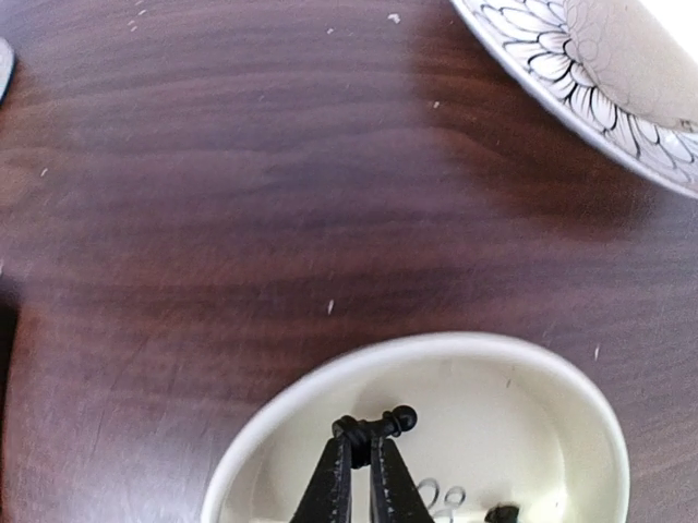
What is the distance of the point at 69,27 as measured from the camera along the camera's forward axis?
0.148 metres

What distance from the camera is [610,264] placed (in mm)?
131

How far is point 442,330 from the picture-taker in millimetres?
123

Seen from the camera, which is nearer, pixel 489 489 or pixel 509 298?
pixel 489 489

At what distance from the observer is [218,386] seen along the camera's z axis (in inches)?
4.56

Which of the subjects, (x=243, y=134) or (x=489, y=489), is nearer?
(x=489, y=489)

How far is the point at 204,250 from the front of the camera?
12.5cm

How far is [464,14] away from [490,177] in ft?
0.207

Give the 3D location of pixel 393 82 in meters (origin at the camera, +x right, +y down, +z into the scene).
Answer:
(0.016, -0.074, 0.142)

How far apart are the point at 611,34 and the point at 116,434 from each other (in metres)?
0.239

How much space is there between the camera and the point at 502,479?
0.103 metres

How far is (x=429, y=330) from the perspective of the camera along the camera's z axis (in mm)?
123

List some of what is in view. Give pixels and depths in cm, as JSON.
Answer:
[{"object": "cream bowl", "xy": [436, 343], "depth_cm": 11.9}]

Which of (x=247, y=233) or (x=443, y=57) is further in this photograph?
(x=443, y=57)

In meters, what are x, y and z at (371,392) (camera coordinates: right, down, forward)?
(0.006, 0.044, 0.115)

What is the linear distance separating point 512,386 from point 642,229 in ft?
0.335

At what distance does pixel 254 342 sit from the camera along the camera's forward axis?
4.71 inches

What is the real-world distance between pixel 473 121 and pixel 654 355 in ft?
0.435
